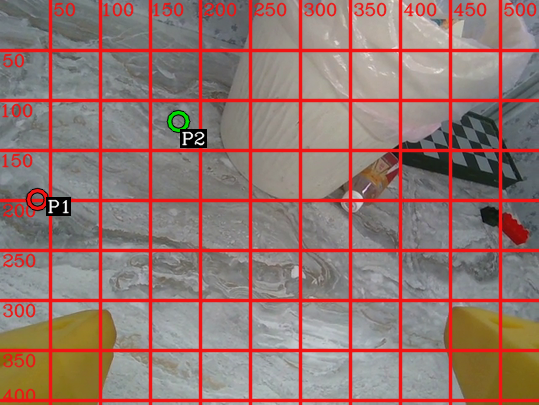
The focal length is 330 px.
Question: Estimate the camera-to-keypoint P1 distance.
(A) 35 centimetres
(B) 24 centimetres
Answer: A

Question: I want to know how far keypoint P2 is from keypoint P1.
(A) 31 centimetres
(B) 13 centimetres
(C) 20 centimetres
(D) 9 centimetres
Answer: C

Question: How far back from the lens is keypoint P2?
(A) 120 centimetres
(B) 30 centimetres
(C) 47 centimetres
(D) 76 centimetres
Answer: C

